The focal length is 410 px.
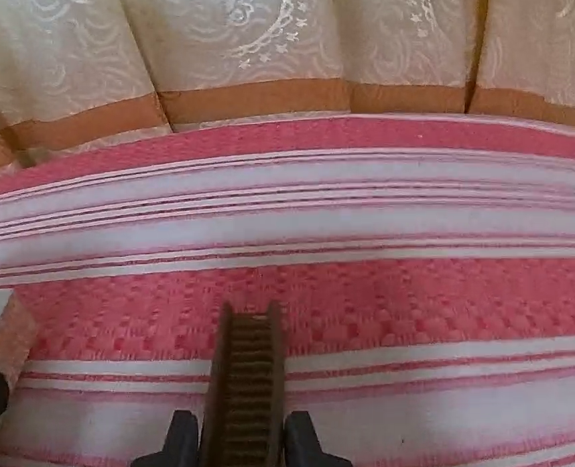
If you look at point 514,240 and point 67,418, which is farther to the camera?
point 514,240

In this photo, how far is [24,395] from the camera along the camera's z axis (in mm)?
136

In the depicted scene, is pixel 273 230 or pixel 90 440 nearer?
pixel 90 440

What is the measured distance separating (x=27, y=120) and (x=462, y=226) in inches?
14.09

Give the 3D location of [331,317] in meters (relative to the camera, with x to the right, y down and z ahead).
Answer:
(0.018, 0.033, 0.164)

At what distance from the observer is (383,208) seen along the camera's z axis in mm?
224

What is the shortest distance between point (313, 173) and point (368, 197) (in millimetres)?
41

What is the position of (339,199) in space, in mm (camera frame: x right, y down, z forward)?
(29, -19, 233)

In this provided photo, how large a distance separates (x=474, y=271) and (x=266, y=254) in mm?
101

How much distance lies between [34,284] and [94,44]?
19.6cm

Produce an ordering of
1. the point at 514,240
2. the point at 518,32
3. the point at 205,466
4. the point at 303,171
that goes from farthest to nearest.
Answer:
the point at 518,32, the point at 303,171, the point at 514,240, the point at 205,466

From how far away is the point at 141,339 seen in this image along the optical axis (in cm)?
15.9

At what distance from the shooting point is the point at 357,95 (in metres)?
0.337

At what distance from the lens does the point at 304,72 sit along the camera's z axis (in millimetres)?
318

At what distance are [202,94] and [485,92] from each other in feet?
0.808

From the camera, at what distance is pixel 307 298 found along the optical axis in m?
0.173

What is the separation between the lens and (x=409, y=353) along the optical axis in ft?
0.482

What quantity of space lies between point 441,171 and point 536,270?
97 mm

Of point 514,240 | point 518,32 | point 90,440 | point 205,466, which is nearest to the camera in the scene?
point 205,466

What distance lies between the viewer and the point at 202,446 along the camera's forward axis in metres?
0.106

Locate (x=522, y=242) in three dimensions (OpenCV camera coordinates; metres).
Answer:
(0.128, -0.001, 0.198)

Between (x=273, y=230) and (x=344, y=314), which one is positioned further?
(x=273, y=230)

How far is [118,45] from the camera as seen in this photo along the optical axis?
11.01 inches
